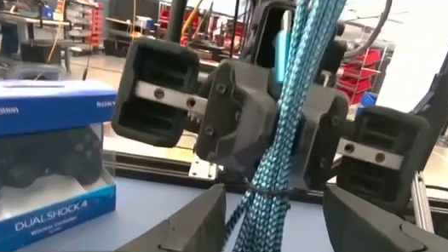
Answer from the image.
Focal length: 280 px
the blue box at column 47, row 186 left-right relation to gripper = left
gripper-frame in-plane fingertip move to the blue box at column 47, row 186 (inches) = 11.4 left; 4.8 down
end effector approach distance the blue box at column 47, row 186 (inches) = 9.3
